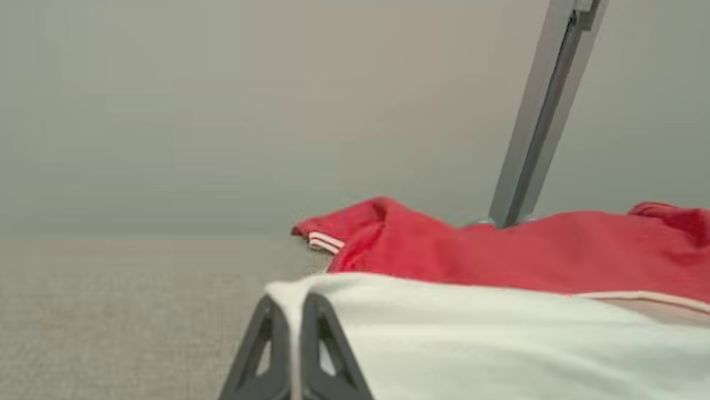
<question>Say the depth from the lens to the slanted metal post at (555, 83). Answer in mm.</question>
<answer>639 mm</answer>
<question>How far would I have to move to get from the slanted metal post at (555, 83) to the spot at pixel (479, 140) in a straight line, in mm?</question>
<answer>108 mm</answer>
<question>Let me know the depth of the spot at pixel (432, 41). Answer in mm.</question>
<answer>574 mm</answer>
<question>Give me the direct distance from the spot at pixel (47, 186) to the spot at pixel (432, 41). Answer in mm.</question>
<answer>457 mm</answer>
